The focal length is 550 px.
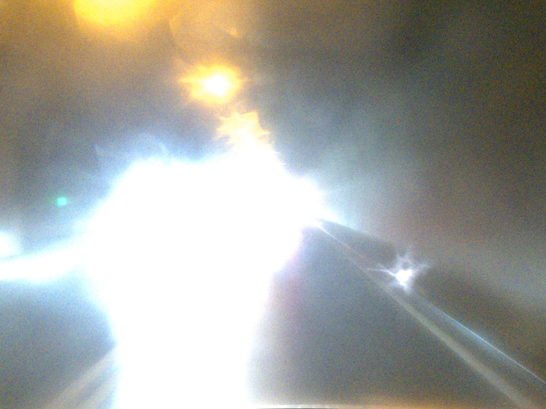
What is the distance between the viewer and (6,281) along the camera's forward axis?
1045cm

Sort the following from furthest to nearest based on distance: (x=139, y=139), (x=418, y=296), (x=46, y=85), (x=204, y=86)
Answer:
(x=139, y=139) → (x=204, y=86) → (x=46, y=85) → (x=418, y=296)

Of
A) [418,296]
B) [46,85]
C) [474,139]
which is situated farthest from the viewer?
[46,85]

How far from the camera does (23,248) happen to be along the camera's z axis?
14.3m

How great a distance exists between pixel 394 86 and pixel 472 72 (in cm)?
552

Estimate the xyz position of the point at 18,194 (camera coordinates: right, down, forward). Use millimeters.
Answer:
(-6462, -234, 14349)

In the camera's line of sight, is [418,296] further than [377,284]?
No

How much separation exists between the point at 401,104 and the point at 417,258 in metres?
4.61

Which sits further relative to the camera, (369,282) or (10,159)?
(10,159)

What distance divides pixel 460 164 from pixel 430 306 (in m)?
4.15

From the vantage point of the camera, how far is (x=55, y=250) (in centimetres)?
1594

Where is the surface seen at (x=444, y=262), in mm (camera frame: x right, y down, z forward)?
(3602, 1170, 11418)

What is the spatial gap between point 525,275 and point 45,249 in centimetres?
1244

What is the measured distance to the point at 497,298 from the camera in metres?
7.76

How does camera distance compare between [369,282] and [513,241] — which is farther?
[369,282]

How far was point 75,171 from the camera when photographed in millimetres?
25009

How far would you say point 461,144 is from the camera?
36.5 ft

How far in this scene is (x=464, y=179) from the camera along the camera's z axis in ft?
36.4

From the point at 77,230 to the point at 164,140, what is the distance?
39.3 ft

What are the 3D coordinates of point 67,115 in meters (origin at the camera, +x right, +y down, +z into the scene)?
(-8.10, -3.38, 22.14)

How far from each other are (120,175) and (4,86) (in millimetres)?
22281

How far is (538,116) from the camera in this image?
765cm

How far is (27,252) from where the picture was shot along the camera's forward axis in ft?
47.8
